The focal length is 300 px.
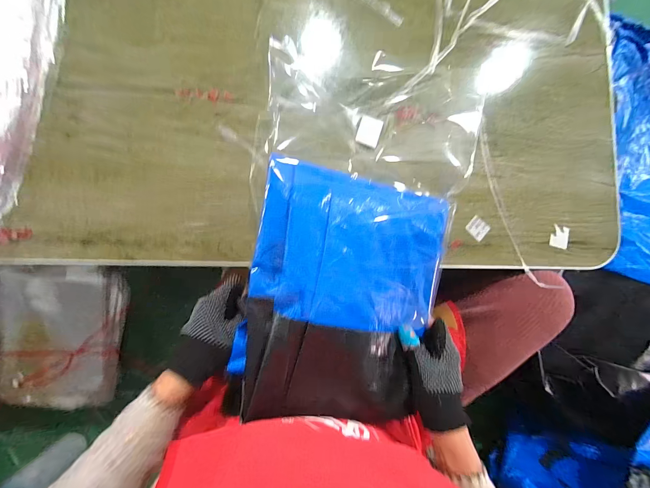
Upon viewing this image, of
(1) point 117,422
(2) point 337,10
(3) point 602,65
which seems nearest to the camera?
(1) point 117,422

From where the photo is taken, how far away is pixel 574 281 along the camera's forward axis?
630mm

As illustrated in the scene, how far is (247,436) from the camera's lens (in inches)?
9.97

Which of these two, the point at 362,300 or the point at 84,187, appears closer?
the point at 362,300

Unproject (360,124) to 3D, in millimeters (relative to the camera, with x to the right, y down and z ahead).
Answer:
(49, -165, 407)

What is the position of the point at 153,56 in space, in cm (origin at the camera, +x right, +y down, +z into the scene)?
(-21.8, -24.0, 37.7)

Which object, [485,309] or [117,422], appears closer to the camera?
[117,422]

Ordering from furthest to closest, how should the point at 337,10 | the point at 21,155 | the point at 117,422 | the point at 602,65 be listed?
the point at 602,65 → the point at 337,10 → the point at 21,155 → the point at 117,422

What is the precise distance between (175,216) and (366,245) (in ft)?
0.789

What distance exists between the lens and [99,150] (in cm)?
36.0

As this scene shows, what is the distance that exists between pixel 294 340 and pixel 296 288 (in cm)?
5.2

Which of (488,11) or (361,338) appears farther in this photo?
(488,11)

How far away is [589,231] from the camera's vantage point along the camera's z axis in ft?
1.479

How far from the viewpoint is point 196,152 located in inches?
14.65

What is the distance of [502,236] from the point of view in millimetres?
428

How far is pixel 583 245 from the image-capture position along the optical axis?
444 mm

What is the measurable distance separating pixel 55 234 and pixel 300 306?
1.002 ft

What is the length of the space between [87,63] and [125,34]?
60mm

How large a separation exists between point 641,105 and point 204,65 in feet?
3.026

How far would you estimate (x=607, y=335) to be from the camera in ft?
2.073

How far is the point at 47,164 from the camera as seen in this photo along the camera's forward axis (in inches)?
13.81

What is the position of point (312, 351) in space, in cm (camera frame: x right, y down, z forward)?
(-1.3, 10.9, 29.9)
